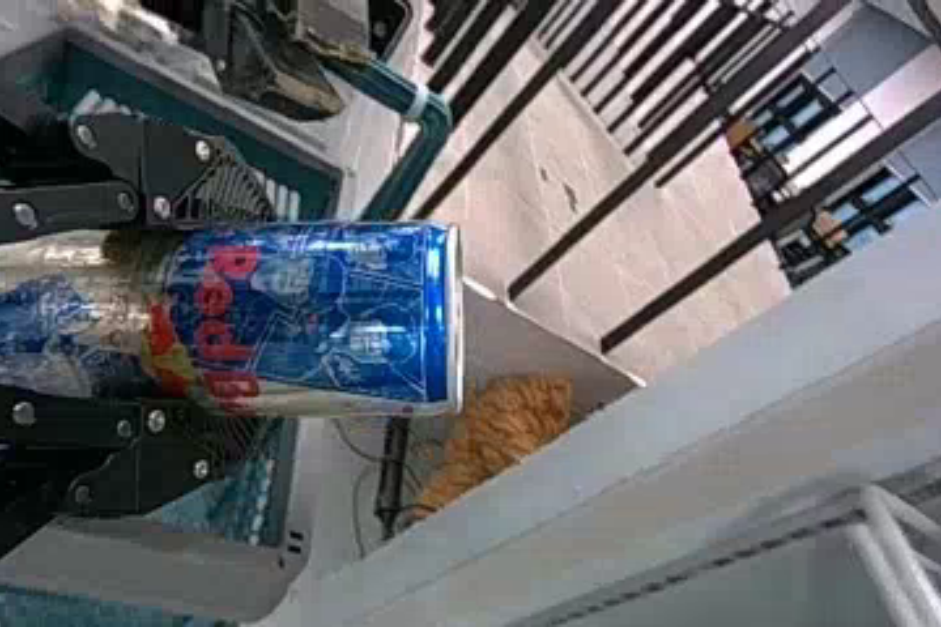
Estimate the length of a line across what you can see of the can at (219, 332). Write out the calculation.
True size ≈ 4.7 cm
Endpoints: (219, 231), (219, 414)
Size in pixels = 414 - 231 = 183 px
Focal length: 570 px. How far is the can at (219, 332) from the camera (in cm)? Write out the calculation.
Distance = focal length × true size / size in pixels = 570 × 4.7 / 183 = 14.6 cm
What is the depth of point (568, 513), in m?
0.252
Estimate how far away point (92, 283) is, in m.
0.142
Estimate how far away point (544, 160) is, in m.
1.871
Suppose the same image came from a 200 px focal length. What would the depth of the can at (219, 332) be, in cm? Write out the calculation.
Distance = focal length × true size / size in pixels = 200 × 4.7 / 183 = 5.1 cm
